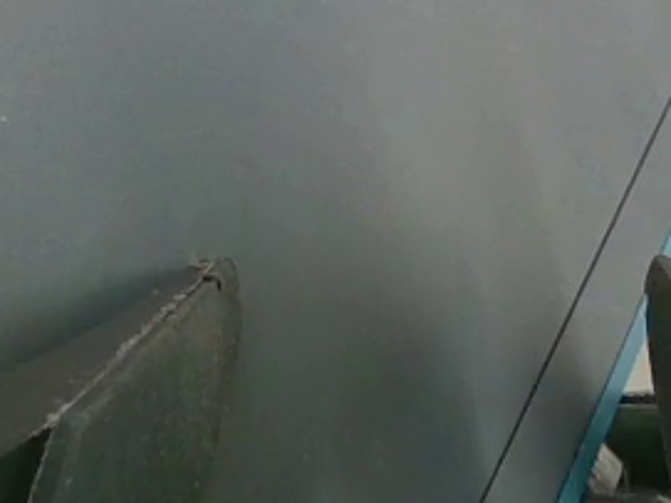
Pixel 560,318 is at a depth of 198 mm.
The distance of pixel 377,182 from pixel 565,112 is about 59 mm.
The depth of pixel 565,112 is 215 mm.
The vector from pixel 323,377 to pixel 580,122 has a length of 93 mm.
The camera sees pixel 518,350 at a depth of 190 mm.
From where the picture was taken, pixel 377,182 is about 181 mm away.
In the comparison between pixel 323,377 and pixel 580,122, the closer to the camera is pixel 323,377.
